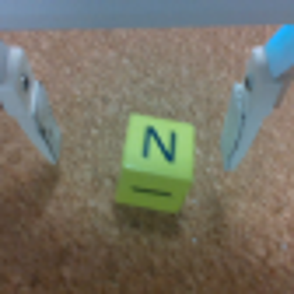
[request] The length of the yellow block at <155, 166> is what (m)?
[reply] Probably 0.047 m.
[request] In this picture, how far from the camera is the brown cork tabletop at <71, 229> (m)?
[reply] Somewhere near 0.182 m.
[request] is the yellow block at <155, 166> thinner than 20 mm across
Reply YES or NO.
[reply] NO
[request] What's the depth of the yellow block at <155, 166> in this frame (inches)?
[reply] 6.5 in from the camera.
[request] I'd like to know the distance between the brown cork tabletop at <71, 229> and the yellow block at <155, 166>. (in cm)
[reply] ~5.5 cm
